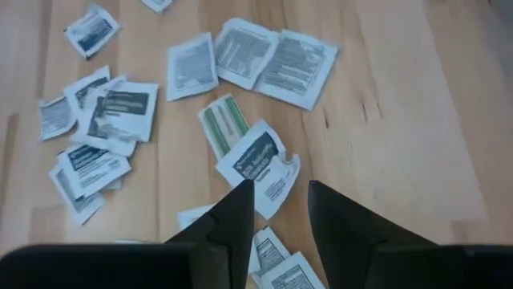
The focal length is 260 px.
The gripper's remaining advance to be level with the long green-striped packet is 107 mm.
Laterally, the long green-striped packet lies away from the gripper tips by 39 mm to the left.
